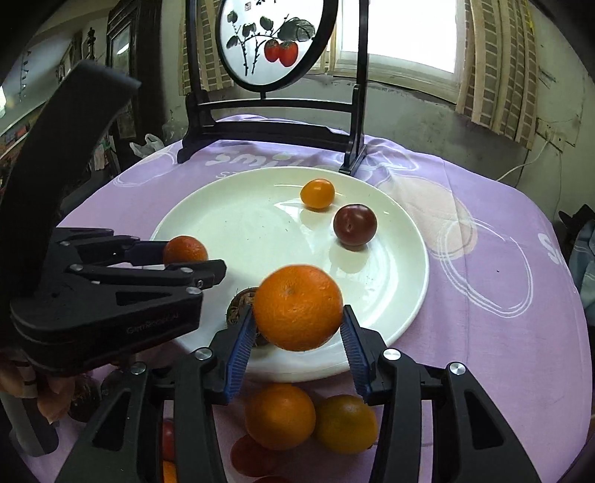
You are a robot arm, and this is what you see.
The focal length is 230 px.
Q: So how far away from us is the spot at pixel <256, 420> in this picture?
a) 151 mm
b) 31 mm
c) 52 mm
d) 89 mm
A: d) 89 mm
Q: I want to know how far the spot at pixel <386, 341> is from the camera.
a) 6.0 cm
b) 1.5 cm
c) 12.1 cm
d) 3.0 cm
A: c) 12.1 cm
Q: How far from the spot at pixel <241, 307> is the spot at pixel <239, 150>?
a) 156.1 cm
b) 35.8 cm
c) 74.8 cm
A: b) 35.8 cm
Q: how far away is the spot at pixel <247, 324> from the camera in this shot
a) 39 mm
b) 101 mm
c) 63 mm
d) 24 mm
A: b) 101 mm
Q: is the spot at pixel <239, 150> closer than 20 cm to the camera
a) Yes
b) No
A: b) No
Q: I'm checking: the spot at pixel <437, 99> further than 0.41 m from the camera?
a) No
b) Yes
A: b) Yes
